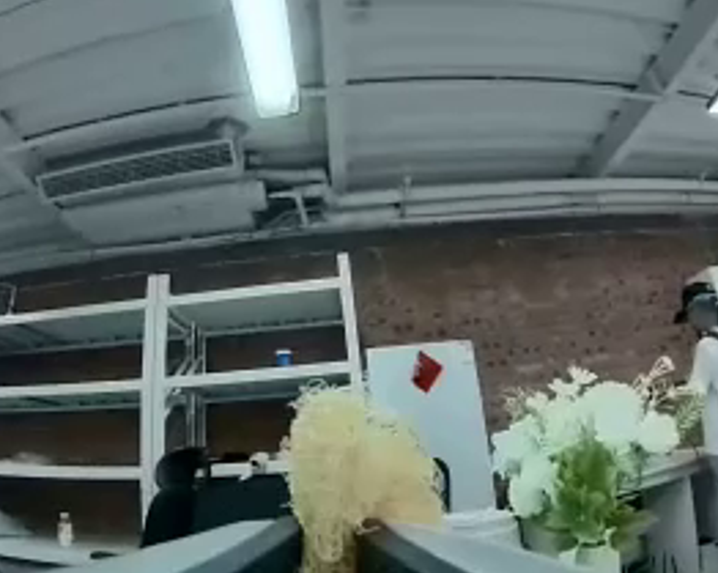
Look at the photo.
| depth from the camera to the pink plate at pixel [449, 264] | Pink plate not visible |
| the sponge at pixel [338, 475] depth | 0.10 m |
